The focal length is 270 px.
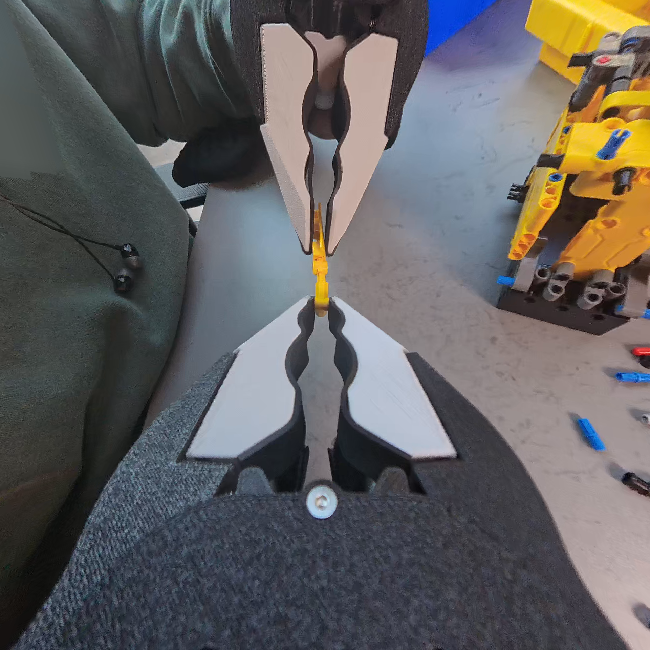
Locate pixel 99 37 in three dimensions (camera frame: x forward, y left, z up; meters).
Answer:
(0.239, 0.198, 0.252)

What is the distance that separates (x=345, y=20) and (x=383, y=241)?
12.8 cm

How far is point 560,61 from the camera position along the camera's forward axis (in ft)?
0.772

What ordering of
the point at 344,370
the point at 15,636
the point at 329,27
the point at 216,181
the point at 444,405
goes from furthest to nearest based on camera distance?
the point at 216,181
the point at 15,636
the point at 329,27
the point at 344,370
the point at 444,405

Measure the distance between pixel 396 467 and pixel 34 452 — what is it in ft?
0.635

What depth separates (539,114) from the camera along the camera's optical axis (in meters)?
0.234

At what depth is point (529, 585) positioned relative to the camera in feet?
0.137

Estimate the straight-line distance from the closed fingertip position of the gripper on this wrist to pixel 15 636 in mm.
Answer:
288

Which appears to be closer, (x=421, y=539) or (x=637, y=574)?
(x=421, y=539)

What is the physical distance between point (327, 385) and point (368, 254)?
0.366 feet

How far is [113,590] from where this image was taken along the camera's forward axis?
41 millimetres

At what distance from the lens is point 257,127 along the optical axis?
0.963 feet

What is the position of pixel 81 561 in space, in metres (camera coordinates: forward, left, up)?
(0.047, 0.042, -0.041)

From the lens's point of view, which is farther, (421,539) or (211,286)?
(211,286)

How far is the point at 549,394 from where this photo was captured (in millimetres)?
160

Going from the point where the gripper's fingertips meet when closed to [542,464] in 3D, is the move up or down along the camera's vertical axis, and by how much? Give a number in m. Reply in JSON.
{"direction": "down", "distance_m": 0.090}

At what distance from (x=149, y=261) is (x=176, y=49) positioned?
20.0 centimetres

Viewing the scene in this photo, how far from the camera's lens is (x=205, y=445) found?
0.065 metres

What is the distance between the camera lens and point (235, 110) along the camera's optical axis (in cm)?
27.5

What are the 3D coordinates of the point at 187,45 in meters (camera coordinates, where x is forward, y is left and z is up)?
(0.244, 0.123, 0.250)

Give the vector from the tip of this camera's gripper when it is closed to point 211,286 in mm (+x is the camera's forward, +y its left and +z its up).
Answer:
(99, 105, 21)

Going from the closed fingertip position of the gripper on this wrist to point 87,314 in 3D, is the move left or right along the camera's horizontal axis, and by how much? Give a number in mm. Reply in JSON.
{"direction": "left", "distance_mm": 155}

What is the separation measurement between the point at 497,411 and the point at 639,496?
0.068 metres

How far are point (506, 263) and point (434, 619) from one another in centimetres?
21.1

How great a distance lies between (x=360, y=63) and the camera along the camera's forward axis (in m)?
0.129

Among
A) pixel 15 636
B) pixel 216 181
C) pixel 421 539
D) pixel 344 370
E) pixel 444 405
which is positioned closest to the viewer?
pixel 421 539

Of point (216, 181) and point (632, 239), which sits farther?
point (216, 181)
